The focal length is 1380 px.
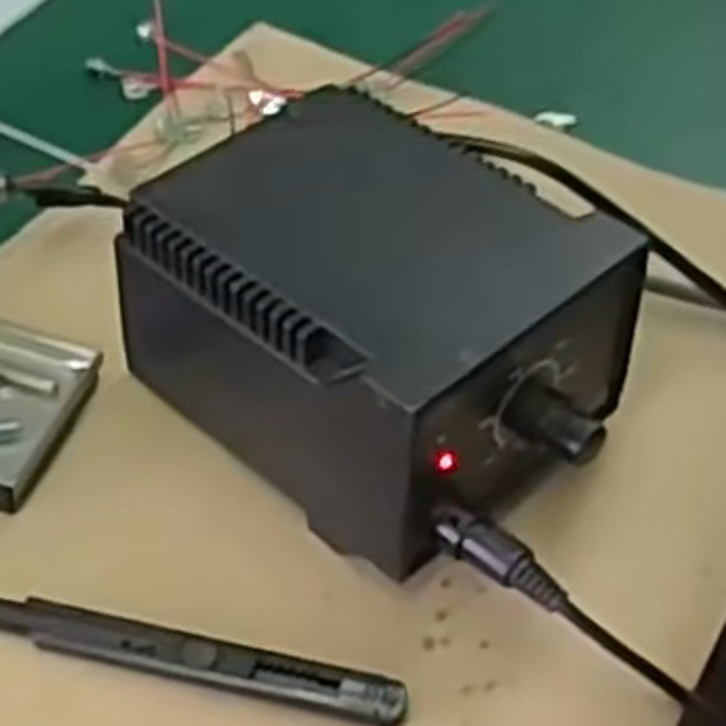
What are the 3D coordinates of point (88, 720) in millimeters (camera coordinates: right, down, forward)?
(-82, 107, 407)

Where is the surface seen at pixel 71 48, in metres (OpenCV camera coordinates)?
(-0.138, -0.148, 0.651)

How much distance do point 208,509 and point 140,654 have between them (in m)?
0.060

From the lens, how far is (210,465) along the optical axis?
1.561 ft

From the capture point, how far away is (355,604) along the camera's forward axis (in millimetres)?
444

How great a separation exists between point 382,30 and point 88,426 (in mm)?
308

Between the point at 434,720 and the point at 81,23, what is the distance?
1.304 feet

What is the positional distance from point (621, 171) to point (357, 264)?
171mm

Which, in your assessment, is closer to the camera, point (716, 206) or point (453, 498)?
point (453, 498)

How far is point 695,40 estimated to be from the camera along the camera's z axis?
2.358 ft

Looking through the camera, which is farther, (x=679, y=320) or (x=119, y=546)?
(x=679, y=320)

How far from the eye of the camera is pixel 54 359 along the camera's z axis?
0.498 m

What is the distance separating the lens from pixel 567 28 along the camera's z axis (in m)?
0.721

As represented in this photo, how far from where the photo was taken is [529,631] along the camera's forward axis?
444 millimetres

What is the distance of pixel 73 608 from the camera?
431 mm

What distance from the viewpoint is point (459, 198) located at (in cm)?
46.3

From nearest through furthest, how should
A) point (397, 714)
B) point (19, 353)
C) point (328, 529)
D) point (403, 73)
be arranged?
point (397, 714), point (328, 529), point (19, 353), point (403, 73)

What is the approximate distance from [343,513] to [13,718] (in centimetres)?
12.0

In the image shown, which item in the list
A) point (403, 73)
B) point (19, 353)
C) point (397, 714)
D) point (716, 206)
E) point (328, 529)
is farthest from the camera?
point (403, 73)

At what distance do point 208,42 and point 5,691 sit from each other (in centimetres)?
36.7

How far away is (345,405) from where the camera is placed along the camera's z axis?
1.339 feet

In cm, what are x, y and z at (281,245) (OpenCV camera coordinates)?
(-2.6, -3.7, 44.3)
